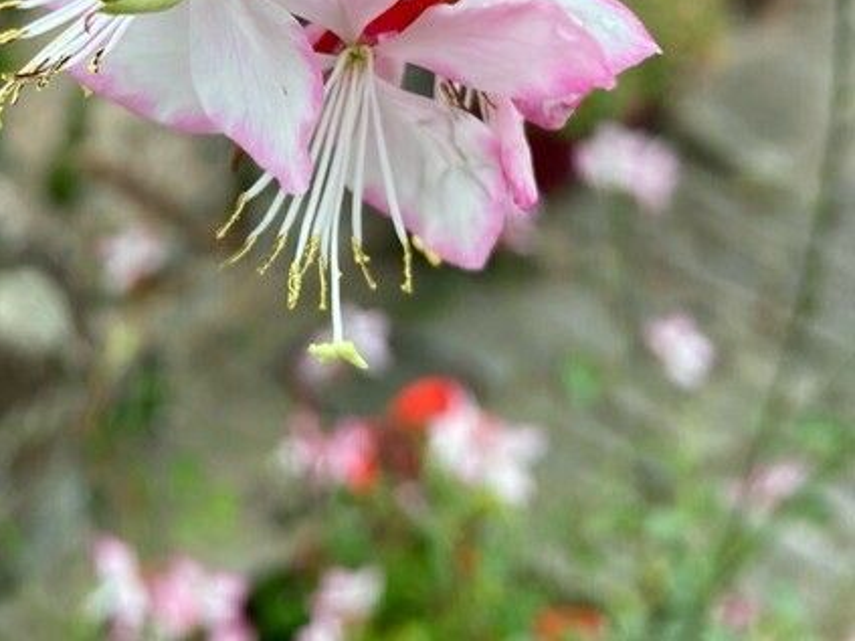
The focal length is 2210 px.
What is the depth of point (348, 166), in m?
0.193
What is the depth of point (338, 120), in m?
0.187
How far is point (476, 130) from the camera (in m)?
0.176
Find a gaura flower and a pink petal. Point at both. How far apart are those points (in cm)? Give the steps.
Gaura flower: pixel (209, 17), depth: about 17.1 cm
Pink petal: pixel (508, 45), depth: about 16.8 cm
Offset across the image: about 2.3 cm
Depth offset = 17.1 - 16.8 = 0.3 cm
Straight-line distance = sqrt(offset across the image^2 + depth offset^2) = sqrt(2.3^2 + 0.3^2) = 2.3 cm
